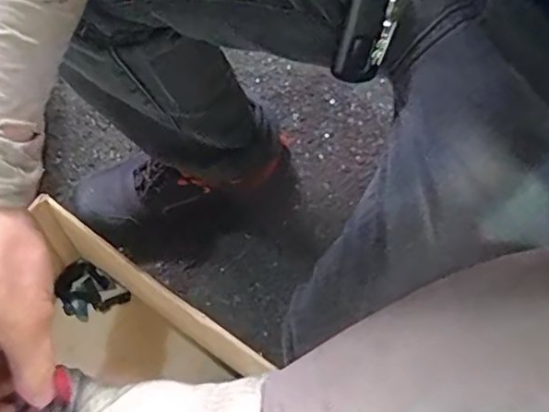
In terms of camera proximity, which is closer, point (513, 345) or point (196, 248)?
point (513, 345)

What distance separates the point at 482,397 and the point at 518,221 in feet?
0.438

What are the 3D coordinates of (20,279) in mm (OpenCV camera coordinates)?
(-124, 36, 266)

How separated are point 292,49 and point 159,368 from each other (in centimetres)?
39.9

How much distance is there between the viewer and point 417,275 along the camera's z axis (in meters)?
0.378

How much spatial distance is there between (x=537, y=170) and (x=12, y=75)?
316mm

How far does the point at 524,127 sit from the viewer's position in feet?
1.319

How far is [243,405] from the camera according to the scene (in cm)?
32.3

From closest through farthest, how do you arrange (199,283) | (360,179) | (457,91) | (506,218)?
(506,218) → (457,91) → (199,283) → (360,179)

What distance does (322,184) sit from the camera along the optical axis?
80.7 cm

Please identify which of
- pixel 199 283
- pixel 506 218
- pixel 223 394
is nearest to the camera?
pixel 223 394

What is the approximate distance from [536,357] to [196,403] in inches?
6.74

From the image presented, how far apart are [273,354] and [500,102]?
0.393m

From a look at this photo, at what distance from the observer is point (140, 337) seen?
0.673 m

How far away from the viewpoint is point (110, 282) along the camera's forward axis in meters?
0.695

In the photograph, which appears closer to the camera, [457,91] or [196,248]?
[457,91]

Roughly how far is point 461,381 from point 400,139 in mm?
208

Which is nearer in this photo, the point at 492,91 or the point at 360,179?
the point at 492,91

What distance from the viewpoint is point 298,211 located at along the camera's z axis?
78.0 centimetres

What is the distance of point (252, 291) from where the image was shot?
728 mm

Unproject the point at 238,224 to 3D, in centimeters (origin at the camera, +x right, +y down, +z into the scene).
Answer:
(-5.0, 2.5, 76.5)

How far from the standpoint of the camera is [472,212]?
38.7 centimetres

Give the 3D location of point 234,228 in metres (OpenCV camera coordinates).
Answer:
(-0.055, 0.029, 0.763)
